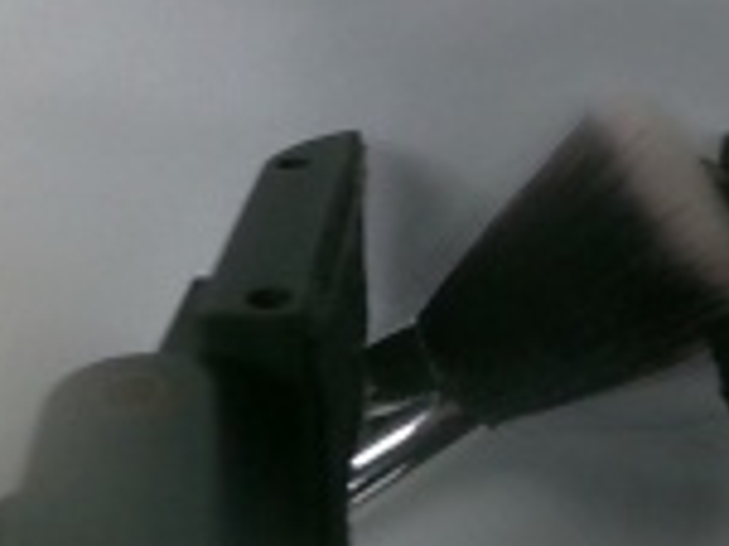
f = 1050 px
camera-to-point at 335,74 distance: 10.9 cm.
depth to the point at 383,306: 10.1 cm.
deeper of the makeup brush @ 562,277 and the point at 470,538: The point at 470,538.
